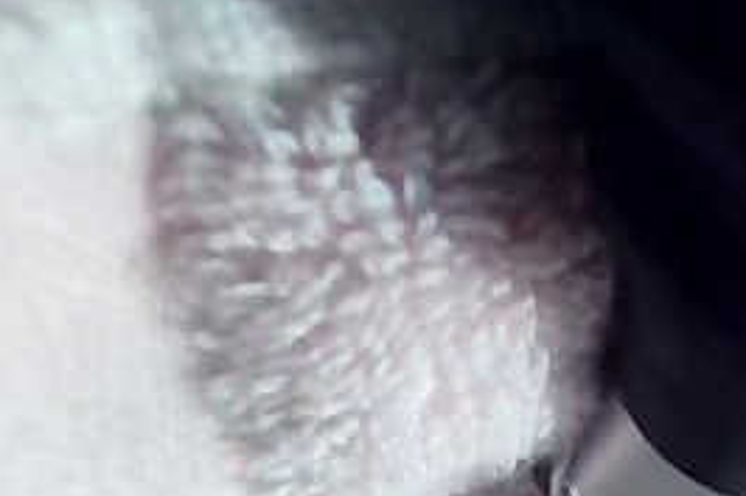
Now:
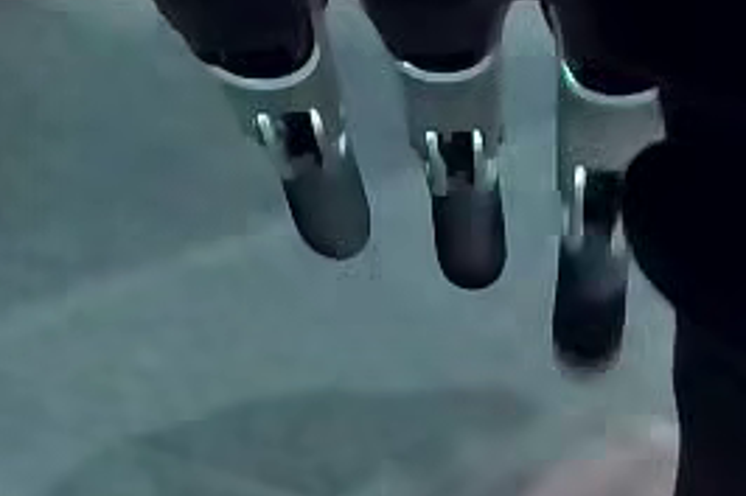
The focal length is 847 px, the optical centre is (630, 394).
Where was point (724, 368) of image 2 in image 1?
on the gripper
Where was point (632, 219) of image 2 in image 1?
on the gripper
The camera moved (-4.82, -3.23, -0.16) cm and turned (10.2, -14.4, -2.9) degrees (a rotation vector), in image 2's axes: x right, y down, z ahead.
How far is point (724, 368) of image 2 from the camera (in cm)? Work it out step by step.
Match in image 1: it moves with the camera, so can't triangulate
Estimated depth ≈ 6.9 cm
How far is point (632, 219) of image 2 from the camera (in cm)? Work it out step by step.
Match in image 1: it moves with the camera, so can't triangulate
Estimated depth ≈ 6.8 cm
